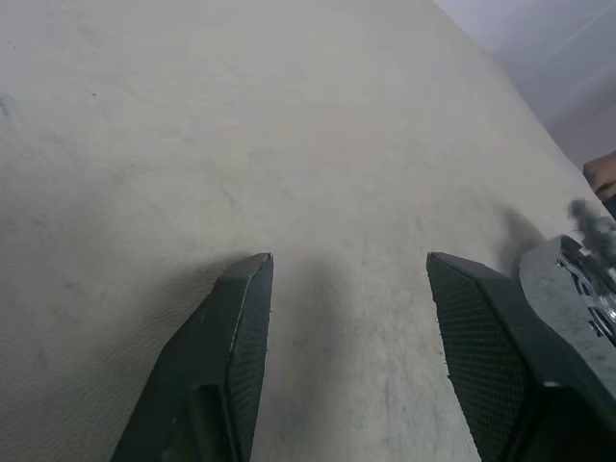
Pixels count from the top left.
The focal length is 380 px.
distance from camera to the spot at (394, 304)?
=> 13.9 cm
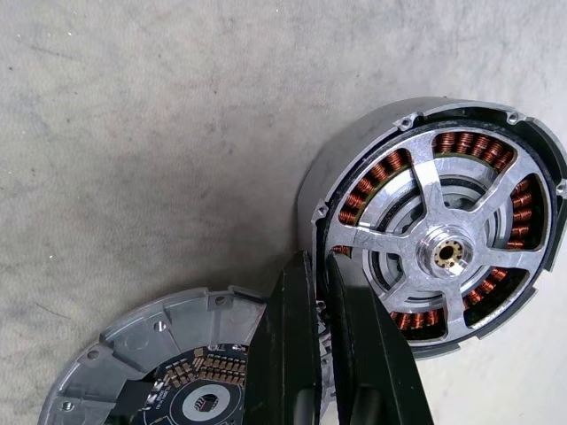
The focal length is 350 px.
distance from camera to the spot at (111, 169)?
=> 9.5 cm
